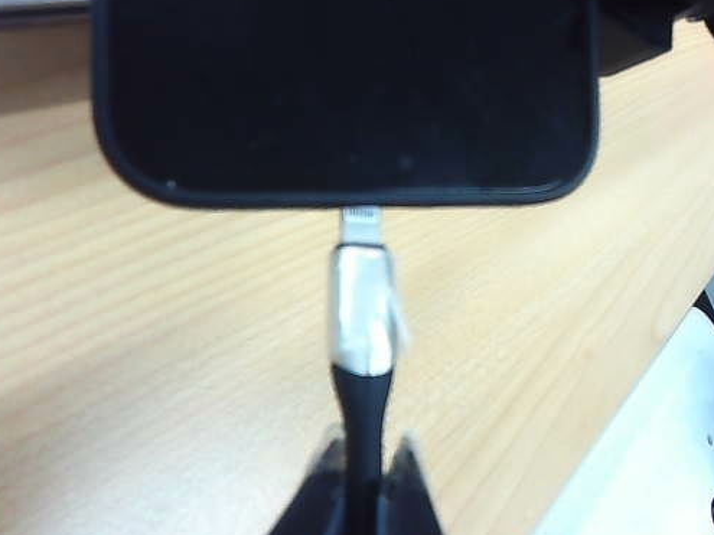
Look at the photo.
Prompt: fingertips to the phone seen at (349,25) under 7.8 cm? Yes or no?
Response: yes

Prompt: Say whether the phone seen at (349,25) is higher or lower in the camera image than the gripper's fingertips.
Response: higher

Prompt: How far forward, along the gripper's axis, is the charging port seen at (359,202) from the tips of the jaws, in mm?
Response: 14

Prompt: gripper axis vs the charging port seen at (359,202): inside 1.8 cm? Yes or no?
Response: no

